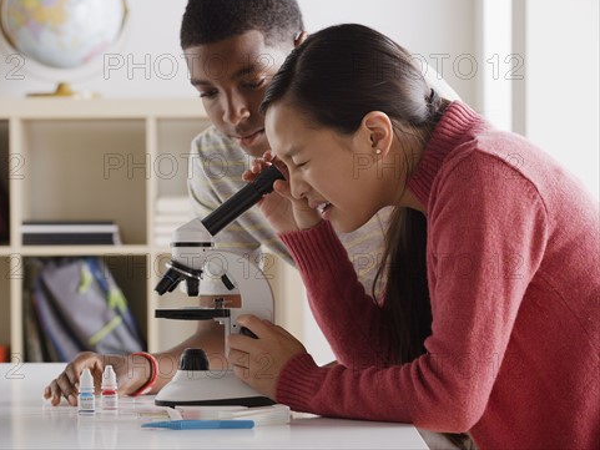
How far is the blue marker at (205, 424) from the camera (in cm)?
199.1
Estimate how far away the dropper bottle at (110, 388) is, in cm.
213.7
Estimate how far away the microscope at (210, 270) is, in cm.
211.4
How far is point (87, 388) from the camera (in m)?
2.11
